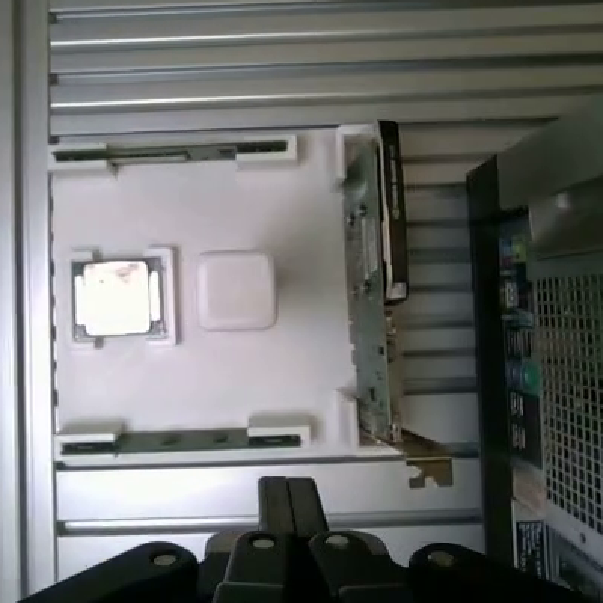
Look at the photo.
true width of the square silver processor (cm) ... 5.1
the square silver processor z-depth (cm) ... 34.3
